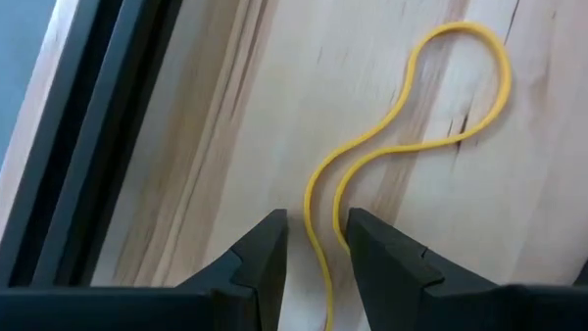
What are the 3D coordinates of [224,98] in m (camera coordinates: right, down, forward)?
(-0.023, -0.023, 0.108)

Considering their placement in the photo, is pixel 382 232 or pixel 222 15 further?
pixel 222 15

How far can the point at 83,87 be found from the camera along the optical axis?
0.094 meters

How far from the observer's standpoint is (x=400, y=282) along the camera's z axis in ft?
0.223

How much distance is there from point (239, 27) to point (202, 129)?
37mm

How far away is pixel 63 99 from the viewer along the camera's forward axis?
0.092 meters

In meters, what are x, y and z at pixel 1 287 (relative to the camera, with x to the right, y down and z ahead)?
(-0.086, 0.036, 0.092)

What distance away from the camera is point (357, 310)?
106 mm

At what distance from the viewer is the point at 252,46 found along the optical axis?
0.352ft

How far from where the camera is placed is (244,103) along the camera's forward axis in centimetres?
10.7

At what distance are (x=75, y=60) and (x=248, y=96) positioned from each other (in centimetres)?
5.1

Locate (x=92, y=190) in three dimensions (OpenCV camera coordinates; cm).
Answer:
(-6.5, 0.8, 10.1)

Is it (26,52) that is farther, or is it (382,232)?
(26,52)

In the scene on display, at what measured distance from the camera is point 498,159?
10.3 centimetres

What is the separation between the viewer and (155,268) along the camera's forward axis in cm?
10.9

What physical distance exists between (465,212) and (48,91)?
0.134 metres

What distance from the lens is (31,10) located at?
0.109 meters

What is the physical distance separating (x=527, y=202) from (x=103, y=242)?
0.473 ft

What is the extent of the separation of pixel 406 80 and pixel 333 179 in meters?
0.040

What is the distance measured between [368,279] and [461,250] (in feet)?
0.128
